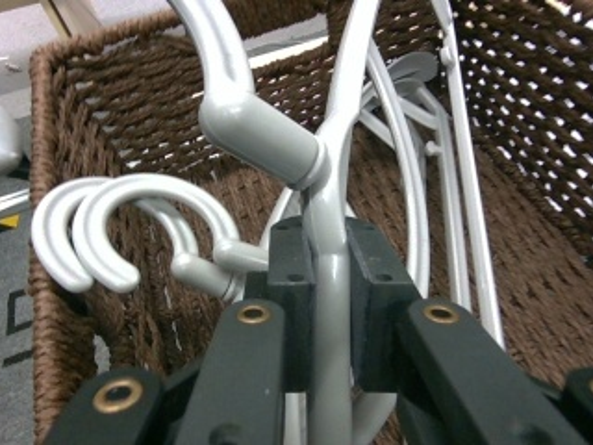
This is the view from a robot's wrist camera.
Judge whether the spot at (280, 82) lies more than 40 cm away from the camera. Write 1 for yes and 0 for no. 0
Judge whether the spot at (139, 253) lies more than 45 cm away from the camera. Write 1 for yes and 0 for no. 0
Judge whether the spot at (65, 97) lies more than 41 cm away from the camera. Write 1 for yes and 0 for no. 0
Judge whether the spot at (393, 50) lies more than 60 cm away from the camera. Write 1 for yes and 0 for no. 0
Judge whether the spot at (519, 297) lies more than 14 cm away from the camera. Write 1 for yes and 0 for no. 1
